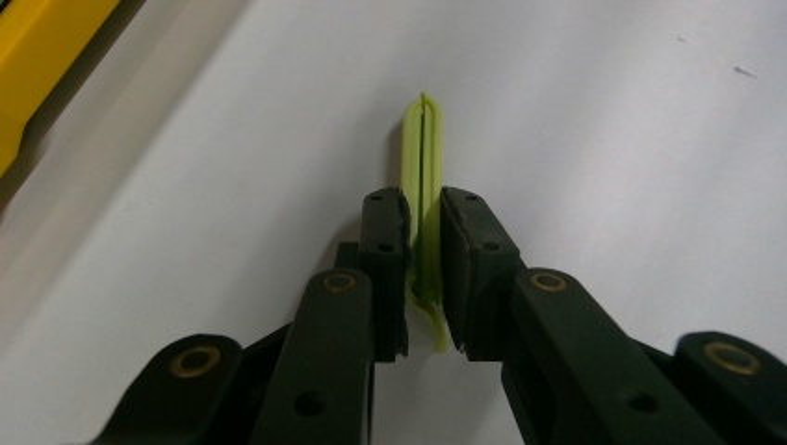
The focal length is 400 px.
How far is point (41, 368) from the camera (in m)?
0.11
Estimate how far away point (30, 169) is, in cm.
12.7
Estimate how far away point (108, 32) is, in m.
0.14
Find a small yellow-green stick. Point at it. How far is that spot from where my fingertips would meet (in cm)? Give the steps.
Where the fingertips would meet: at (429, 229), depth ≈ 11.2 cm
Small yellow-green stick: at (422, 147), depth ≈ 9.8 cm
Ahead = object depth − fingertip depth = 9.8 − 11.2 = -1.4 cm
Right of the fingertips ≈ -0.3 cm
Down from the fingertips ≈ -2.0 cm
Straight-line distance = √(ahead² + right² + down²) = √((-1.4)² + (-0.3)² + (-2.0)²) = 2.5 cm
